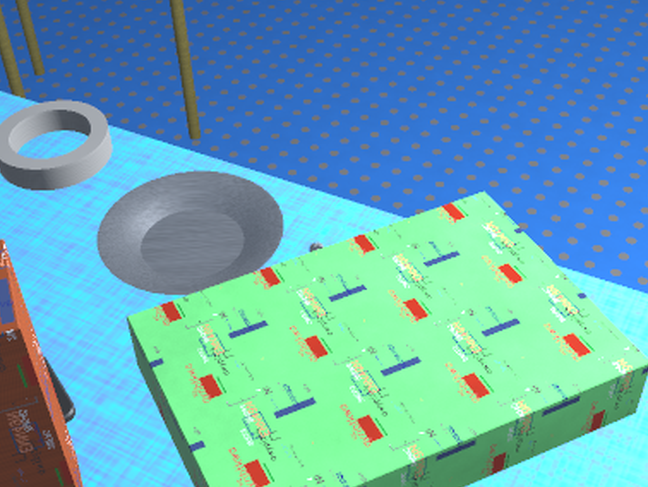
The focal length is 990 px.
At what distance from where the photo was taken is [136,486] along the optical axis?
0.65m

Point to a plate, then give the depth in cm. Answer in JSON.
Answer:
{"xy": [189, 232], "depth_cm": 83.0}

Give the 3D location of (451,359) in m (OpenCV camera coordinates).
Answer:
(0.083, 0.076, 0.653)

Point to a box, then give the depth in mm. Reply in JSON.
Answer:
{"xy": [378, 378], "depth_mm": 642}

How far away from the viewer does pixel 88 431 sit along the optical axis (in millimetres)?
682

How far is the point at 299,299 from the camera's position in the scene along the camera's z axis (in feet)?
2.29

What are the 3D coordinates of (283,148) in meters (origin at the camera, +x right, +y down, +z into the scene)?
(-0.095, -0.222, 2.336)

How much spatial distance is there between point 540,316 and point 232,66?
2.03m

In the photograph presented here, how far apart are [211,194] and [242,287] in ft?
0.56

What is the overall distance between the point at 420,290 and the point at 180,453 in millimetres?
201

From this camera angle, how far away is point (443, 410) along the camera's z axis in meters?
0.62

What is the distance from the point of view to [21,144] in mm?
932

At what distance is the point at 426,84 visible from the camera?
2512mm

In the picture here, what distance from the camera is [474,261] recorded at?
2.368ft

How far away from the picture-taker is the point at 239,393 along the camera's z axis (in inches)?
25.00
